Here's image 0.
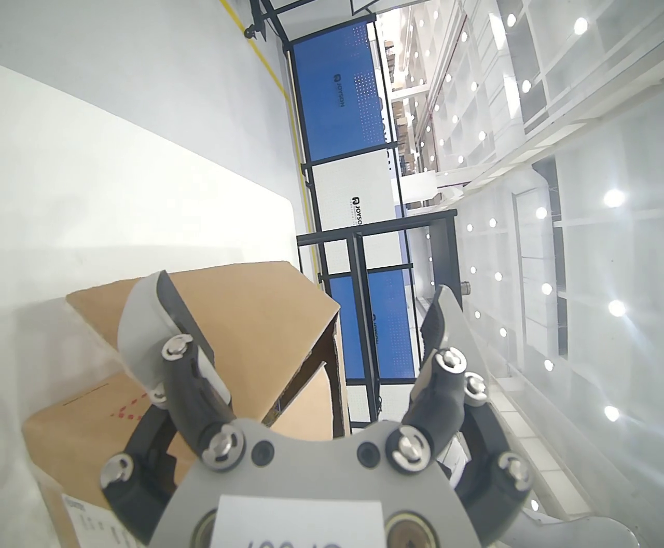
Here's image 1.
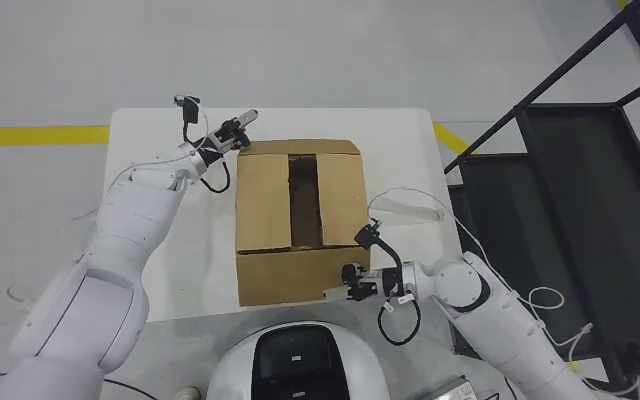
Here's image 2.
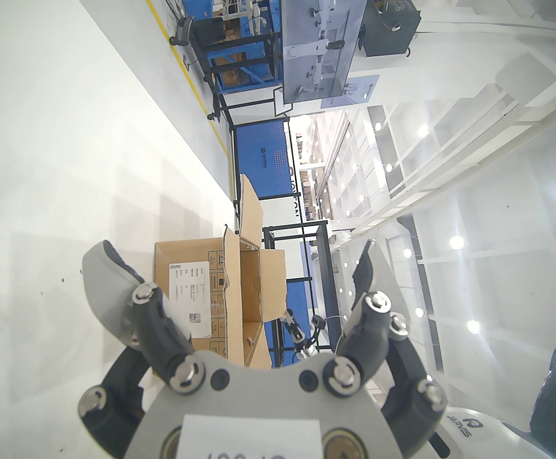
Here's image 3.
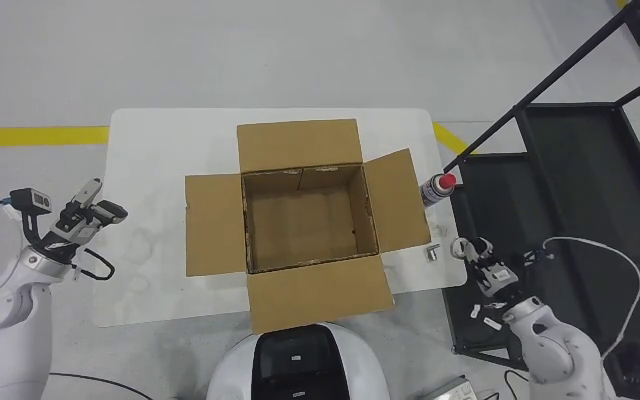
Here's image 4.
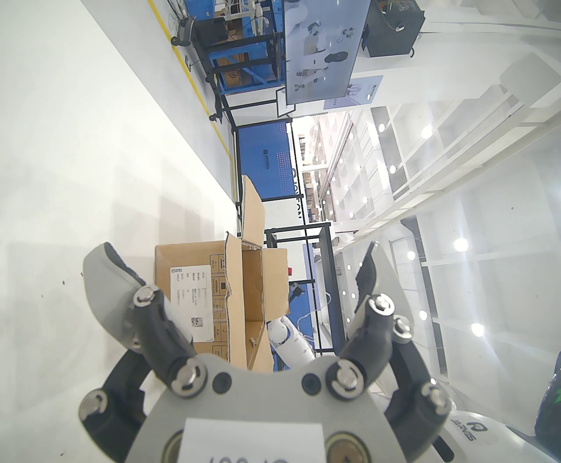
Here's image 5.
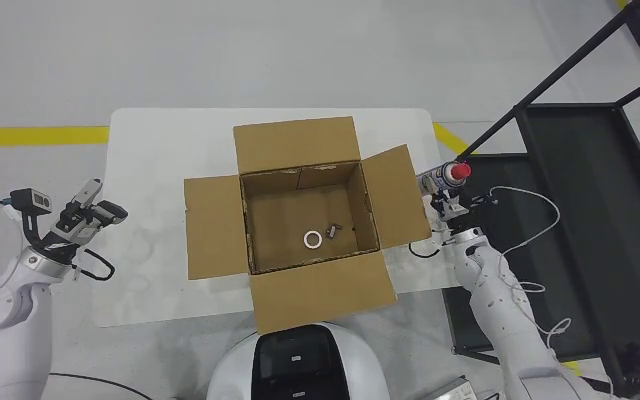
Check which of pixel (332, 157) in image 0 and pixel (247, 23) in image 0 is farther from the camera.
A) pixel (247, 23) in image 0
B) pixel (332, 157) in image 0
B) pixel (332, 157) in image 0

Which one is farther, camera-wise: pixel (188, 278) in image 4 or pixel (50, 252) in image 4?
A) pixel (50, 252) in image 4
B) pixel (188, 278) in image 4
B) pixel (188, 278) in image 4

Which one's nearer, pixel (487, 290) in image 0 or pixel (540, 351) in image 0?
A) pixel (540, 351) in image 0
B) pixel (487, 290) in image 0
A) pixel (540, 351) in image 0

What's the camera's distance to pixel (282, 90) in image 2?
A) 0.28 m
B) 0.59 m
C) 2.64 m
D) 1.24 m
C) 2.64 m

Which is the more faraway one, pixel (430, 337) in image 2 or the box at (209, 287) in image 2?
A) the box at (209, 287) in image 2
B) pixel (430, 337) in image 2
B) pixel (430, 337) in image 2

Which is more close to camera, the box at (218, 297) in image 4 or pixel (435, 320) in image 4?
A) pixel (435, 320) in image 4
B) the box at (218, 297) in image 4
B) the box at (218, 297) in image 4

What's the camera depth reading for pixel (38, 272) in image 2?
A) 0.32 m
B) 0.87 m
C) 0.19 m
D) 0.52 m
C) 0.19 m

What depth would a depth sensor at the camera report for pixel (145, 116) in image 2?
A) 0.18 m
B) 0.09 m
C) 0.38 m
C) 0.38 m

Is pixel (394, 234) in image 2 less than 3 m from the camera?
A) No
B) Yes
A) No

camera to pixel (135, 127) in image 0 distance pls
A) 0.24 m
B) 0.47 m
A) 0.24 m

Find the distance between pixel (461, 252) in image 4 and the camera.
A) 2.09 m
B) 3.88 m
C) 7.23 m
B) 3.88 m

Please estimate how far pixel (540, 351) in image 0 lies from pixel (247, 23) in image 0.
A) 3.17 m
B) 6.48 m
B) 6.48 m

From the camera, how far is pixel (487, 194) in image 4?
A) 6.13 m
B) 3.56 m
B) 3.56 m

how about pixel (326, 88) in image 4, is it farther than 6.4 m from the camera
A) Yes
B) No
B) No

